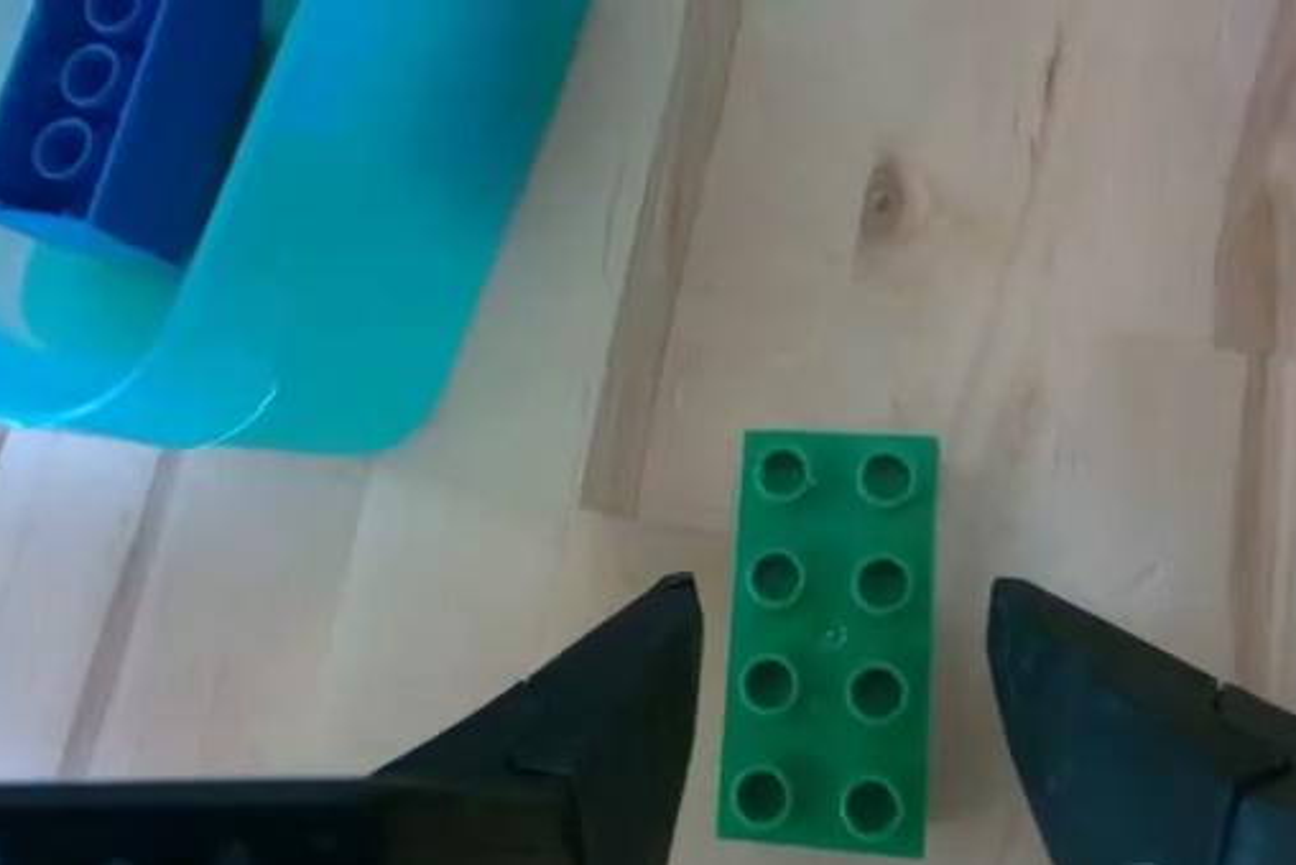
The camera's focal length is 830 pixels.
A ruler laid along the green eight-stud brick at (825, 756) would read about 6.0 cm.
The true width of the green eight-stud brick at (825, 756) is 3.0 cm.
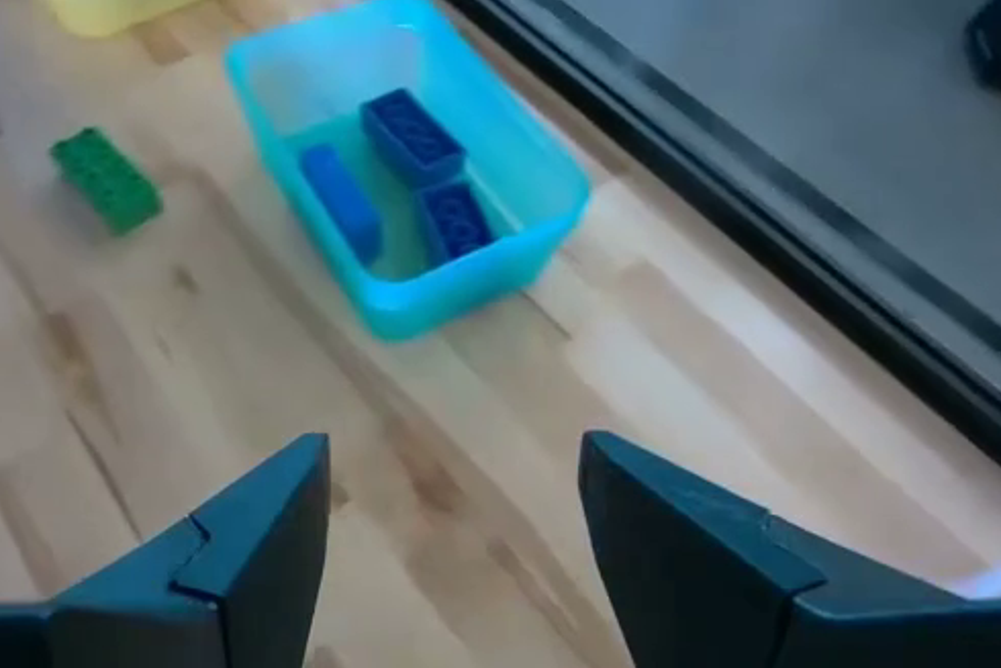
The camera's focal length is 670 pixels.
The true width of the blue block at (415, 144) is 3.9 cm.
